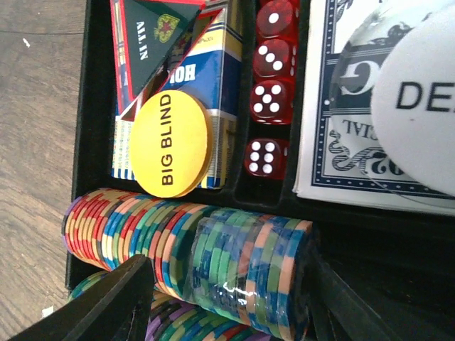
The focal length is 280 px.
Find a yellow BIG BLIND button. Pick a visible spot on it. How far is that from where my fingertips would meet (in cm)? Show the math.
Where the fingertips would meet: at (230, 270), depth ≈ 9.5 cm
Yellow BIG BLIND button: at (171, 138), depth ≈ 11.8 cm
Forward = object depth − fingertip depth = 11.8 − 9.5 = 2.3 cm
Right of the fingertips ≈ -2.5 cm
Down from the fingertips ≈ -4.8 cm
Straight-line distance = √(forward² + right² + down²) = √(2.3² + (-2.5)² + (-4.8)²) = 5.9 cm
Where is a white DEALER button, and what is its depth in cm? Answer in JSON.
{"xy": [413, 99], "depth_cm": 6.8}
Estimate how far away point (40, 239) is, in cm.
22.8
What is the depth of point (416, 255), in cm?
9.5
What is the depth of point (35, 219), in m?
0.232
